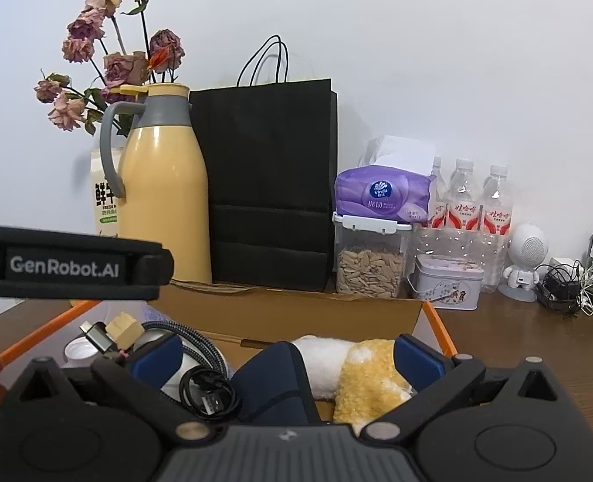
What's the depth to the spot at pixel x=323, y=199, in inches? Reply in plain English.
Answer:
Looking through the camera, the spot at pixel x=323, y=199 is about 18.6 in away.
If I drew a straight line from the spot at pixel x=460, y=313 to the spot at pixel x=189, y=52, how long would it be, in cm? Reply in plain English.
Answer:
As the crow flies, the spot at pixel x=460, y=313 to the spot at pixel x=189, y=52 is 70.2 cm.
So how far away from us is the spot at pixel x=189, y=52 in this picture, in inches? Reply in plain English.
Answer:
The distance from the camera to the spot at pixel x=189, y=52 is 22.6 in.
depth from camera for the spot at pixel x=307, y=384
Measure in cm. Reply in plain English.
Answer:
In camera coordinates, the spot at pixel x=307, y=384 has a depth of 19.6 cm.
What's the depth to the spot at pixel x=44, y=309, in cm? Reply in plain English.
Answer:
The estimated depth of the spot at pixel x=44, y=309 from the camera is 37.5 cm.
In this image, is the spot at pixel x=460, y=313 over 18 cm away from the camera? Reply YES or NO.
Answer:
YES
